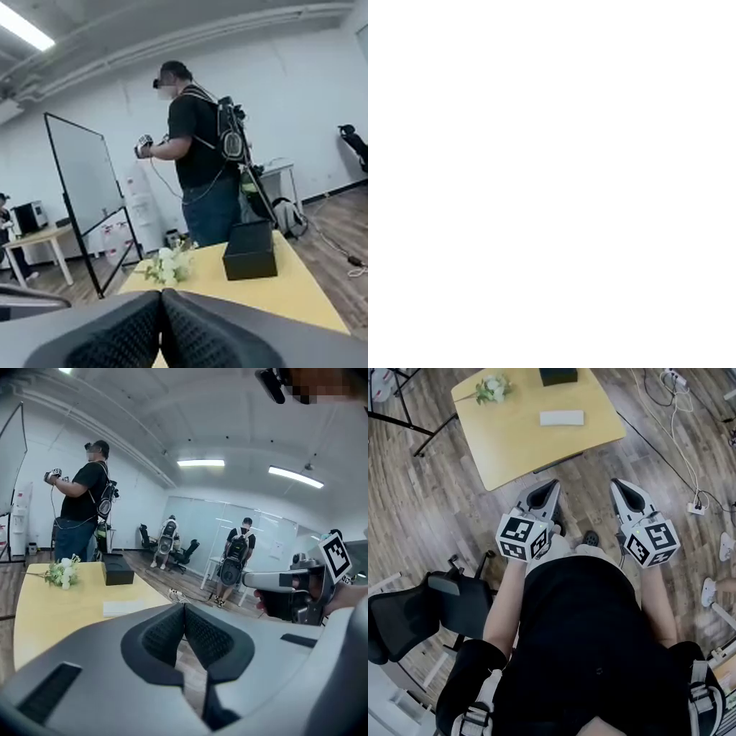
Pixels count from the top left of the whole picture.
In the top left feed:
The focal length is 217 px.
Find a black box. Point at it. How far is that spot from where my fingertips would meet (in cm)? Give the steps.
Where the fingertips would meet: pixel (147, 287), depth ≈ 10.7 cm
Black box: pixel (249, 251), depth ≈ 58.7 cm
Forward = object depth - fingertip depth = 58.7 - 10.7 = 48.0 cm
Right of the fingertips ≈ 26.3 cm
Down from the fingertips ≈ 13.8 cm
Straight-line distance = sqrt(forward^2 + right^2 + down^2) = sqrt(48.0^2 + 26.3^2 + 13.8^2) = 56.4 cm
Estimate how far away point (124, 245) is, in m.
3.237
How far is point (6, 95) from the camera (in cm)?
320.4
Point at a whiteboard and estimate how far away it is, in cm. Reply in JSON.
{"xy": [86, 188], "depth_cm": 183.5}
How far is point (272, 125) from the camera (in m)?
3.163
